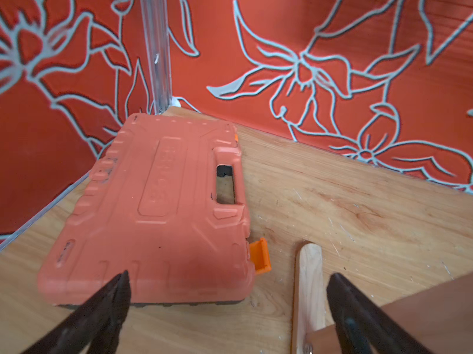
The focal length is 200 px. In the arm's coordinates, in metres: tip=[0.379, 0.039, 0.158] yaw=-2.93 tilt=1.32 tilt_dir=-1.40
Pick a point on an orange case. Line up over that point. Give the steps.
Orange case: at (148, 223)
Spot straight below the gripper: (207, 346)
Gap right in the image: about -0.072 m
Gap up in the image: about 0.083 m
Image right, in the arm's axes = (cos(yaw), sin(yaw)) = (cos(-2.93), sin(-2.93)) = (-0.978, -0.210)
Image up, in the arm's axes = (-sin(yaw), cos(yaw)) = (0.210, -0.978)
Move = gap right * image right + gap up * image up = -0.072 * (-0.978, -0.210) + 0.083 * (0.210, -0.978) = (0.088, -0.066) m
New position = tip + move = (0.379, 0.039) + (0.088, -0.066) = (0.467, -0.027) m
Length of the move = sqrt(0.088^2 + (-0.066)^2) = 0.110 m
Already lined up (within 0.02 m)? 0.110 >= 0.02, so no
